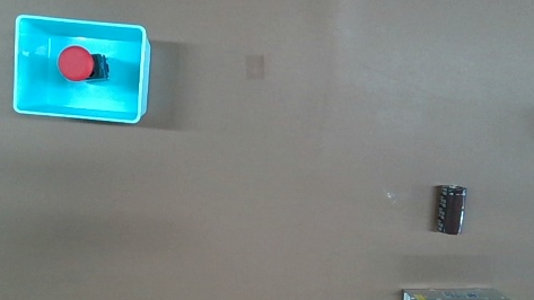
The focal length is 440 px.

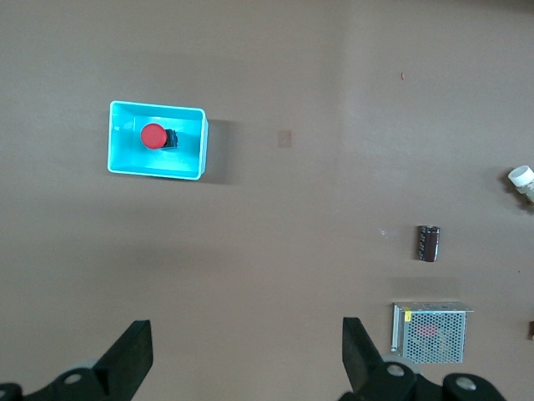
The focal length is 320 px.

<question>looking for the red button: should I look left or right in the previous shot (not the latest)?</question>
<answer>left</answer>
